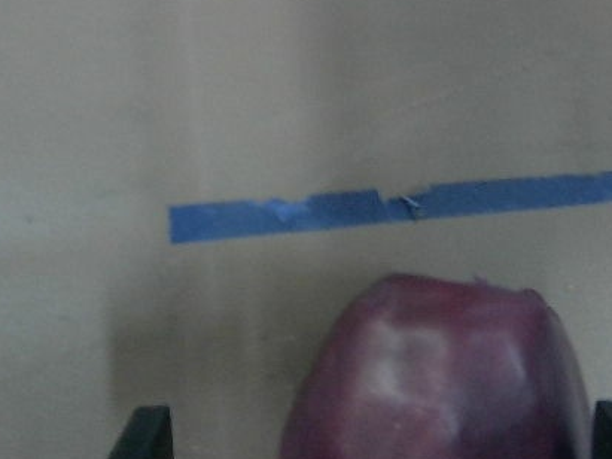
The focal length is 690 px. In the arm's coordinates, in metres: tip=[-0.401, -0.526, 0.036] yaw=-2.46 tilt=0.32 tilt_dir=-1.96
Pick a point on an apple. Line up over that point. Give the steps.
Apple: at (440, 407)
Where the gripper would land: (377, 418)
Gap right in the picture ~ 0.012 m
Gap up in the picture ~ 0.004 m
Picture right, in the arm's axes = (cos(yaw), sin(yaw)) = (cos(-2.46), sin(-2.46)) = (-0.777, -0.630)
Picture up, in the arm's axes = (-sin(yaw), cos(yaw)) = (0.630, -0.777)
Move = gap right * picture right + gap up * picture up = 0.012 * (-0.777, -0.630) + 0.004 * (0.630, -0.777) = (-0.007, -0.011) m
Target = tip + move = (-0.401, -0.526) + (-0.007, -0.011) = (-0.408, -0.537) m
Distance to move = sqrt((-0.007)**2 + (-0.011)**2) = 0.013 m
Lined up before moving (within 0.02 m)? 0.013 < 0.02, so yes
